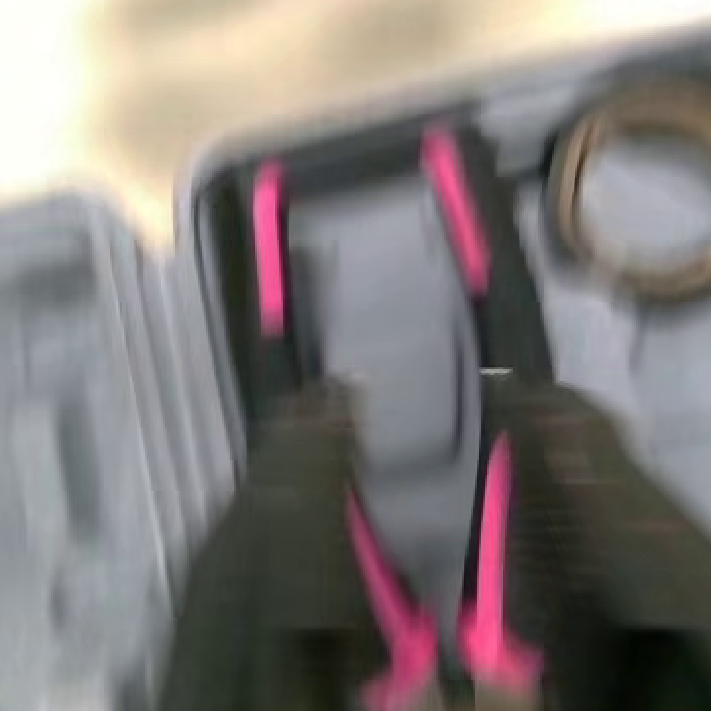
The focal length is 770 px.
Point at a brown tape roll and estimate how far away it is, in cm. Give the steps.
Location: (680, 107)
Opposite edges: (613, 94), (710, 287)
Apparent size = sqrt((710 - 613)^2 + (287 - 94)^2) = 216 px
Real size: about 4.2 cm
Distance = focal length * real size / apparent size = 770 * 4.2 / 216 = 15.0 cm
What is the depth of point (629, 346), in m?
0.146
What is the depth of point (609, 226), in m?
0.149
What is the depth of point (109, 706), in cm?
14.3
